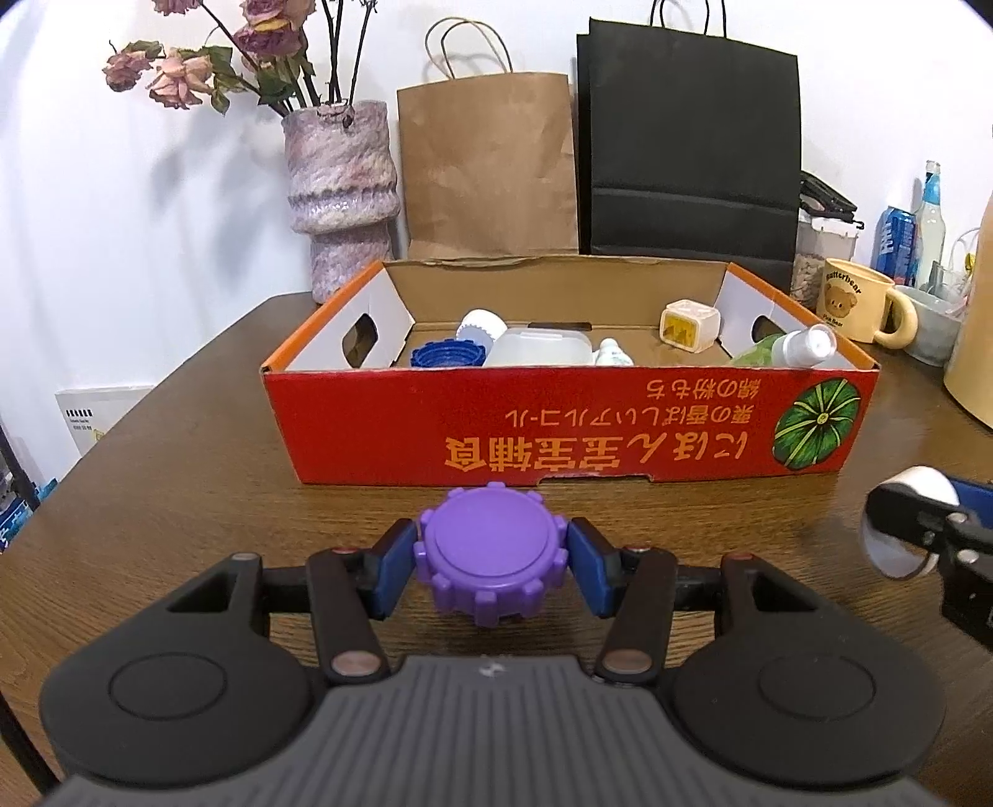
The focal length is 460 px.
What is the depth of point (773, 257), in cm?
45.1
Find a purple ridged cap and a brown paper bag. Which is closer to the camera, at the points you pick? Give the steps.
Purple ridged cap: at (490, 549), depth ≈ 14.1 cm
Brown paper bag: at (490, 167), depth ≈ 47.6 cm
Compare the depths: 14.1 < 47.6
Closer to the camera: purple ridged cap
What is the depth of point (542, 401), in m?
0.206
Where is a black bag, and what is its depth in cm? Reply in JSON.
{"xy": [692, 143], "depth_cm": 40.2}
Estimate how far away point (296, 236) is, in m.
0.593
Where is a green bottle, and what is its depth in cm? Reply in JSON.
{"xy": [784, 349], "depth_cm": 19.7}
